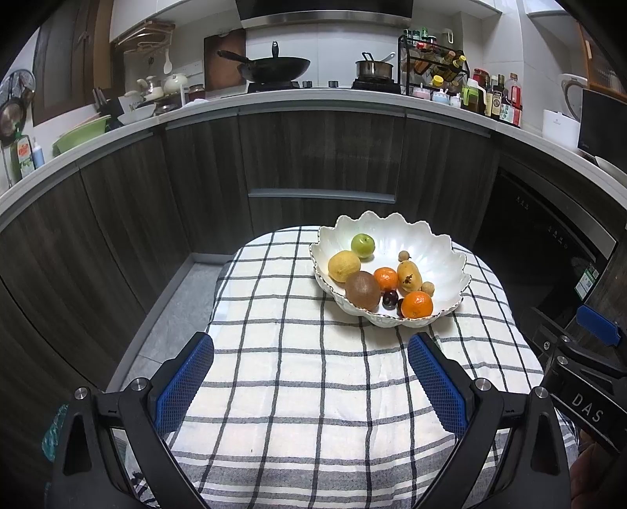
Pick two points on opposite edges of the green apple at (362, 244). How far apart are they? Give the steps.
True span: about 4.8 cm
Edges: (354, 236), (372, 254)
Apparent span = sqrt((372 - 354)^2 + (254 - 236)^2) = 25 px
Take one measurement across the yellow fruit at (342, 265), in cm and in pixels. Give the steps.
True span: about 5.7 cm
Edges: (330, 276), (356, 255)
Apparent span = sqrt((356 - 330)^2 + (276 - 255)^2) = 33 px
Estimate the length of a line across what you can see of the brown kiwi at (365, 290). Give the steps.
True span: about 5.8 cm
Edges: (345, 285), (380, 294)
Apparent span = sqrt((380 - 345)^2 + (294 - 285)^2) = 36 px
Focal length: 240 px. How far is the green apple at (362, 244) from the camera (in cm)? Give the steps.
Distance = focal length * true span / apparent span = 240 * 4.8 / 25 = 46.1 cm
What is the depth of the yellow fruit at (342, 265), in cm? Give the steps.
Distance = focal length * true span / apparent span = 240 * 5.7 / 33 = 41.5 cm
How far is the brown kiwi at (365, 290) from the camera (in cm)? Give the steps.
Distance = focal length * true span / apparent span = 240 * 5.8 / 36 = 38.7 cm
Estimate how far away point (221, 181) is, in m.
0.913
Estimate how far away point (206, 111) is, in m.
0.704
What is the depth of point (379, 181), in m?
0.842
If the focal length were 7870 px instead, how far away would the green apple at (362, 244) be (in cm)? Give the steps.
Distance = focal length * true span / apparent span = 7870 * 4.8 / 25 = 1511.0 cm
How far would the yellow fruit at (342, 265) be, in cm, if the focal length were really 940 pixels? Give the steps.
Distance = focal length * true span / apparent span = 940 * 5.7 / 33 = 162.4 cm
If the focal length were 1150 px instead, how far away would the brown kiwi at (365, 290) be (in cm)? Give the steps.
Distance = focal length * true span / apparent span = 1150 * 5.8 / 36 = 185.3 cm
